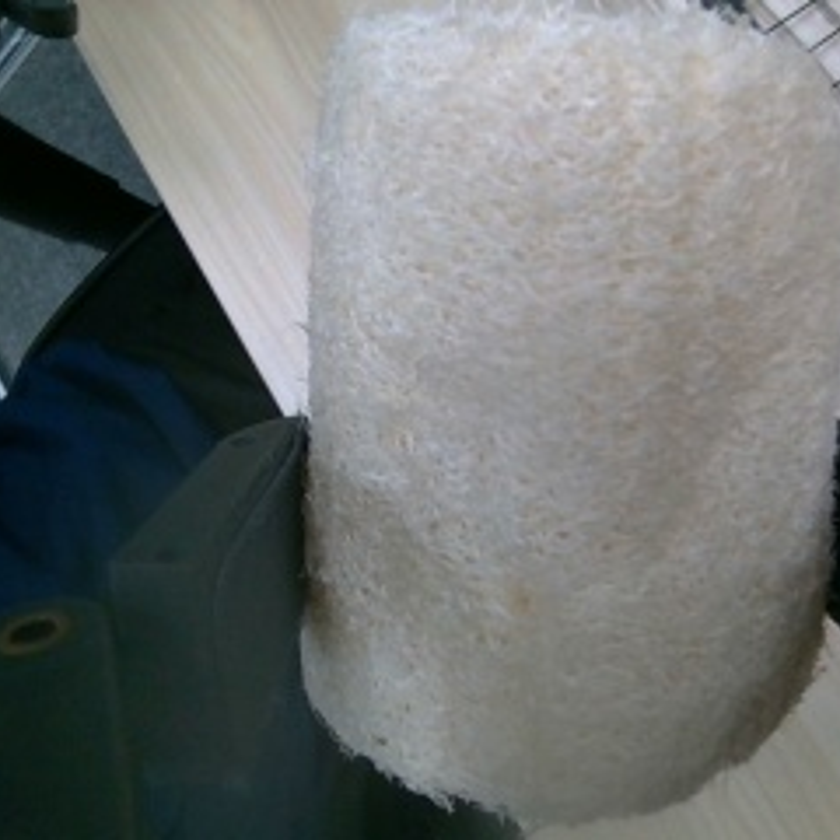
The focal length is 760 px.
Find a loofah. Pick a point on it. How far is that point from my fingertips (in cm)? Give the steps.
Where the fingertips would meet: pixel (552, 463), depth ≈ 11.2 cm
Loofah: pixel (575, 404), depth ≈ 6.9 cm
Ahead = object depth − fingertip depth = 6.9 − 11.2 = -4.3 cm
Right of the fingertips ≈ -0.1 cm
Down from the fingertips ≈ -0.8 cm
Total distance = √(ahead² + right² + down²) = √((-4.3)² + (-0.1)² + (-0.8)²) = 4.4 cm
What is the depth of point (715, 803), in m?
0.25
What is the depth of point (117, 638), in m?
0.07
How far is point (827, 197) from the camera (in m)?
0.07
